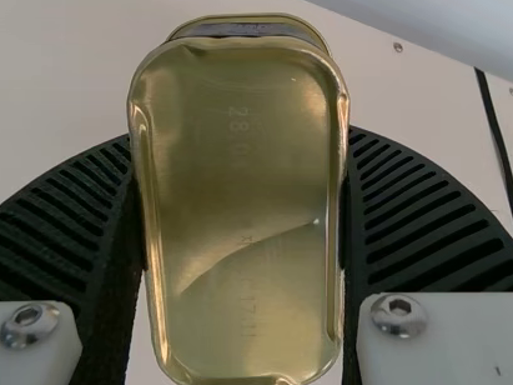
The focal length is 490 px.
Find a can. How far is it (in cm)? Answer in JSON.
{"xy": [240, 101], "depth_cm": 10.4}
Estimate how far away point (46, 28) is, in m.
0.39
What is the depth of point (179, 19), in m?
0.47
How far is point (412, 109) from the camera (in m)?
0.63
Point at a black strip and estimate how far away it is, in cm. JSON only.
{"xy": [512, 191], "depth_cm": 68.7}
